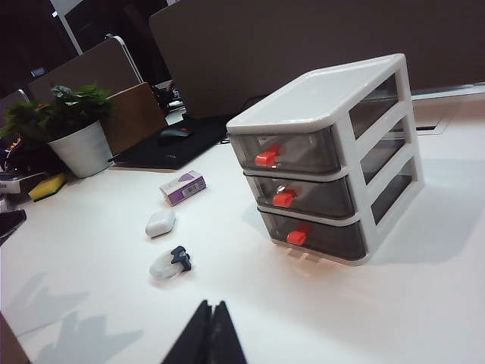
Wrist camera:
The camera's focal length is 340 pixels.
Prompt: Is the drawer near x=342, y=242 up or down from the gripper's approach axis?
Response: down

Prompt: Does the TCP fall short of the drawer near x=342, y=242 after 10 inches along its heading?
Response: no

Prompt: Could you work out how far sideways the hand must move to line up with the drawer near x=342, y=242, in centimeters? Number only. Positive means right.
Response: 9.8

